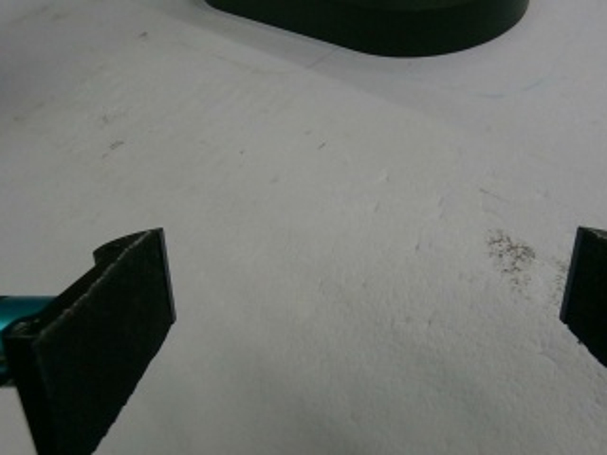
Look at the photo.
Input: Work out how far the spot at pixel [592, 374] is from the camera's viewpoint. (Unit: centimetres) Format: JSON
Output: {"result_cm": 12.7}
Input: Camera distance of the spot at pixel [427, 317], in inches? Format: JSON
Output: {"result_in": 5.9}
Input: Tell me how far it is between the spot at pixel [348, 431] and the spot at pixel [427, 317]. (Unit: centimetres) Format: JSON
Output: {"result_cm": 4.9}
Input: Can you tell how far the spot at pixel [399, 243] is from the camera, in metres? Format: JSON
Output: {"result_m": 0.172}
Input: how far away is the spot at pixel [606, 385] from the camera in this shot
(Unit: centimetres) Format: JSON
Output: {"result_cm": 12.4}
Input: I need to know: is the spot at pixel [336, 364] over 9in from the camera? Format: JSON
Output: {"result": false}
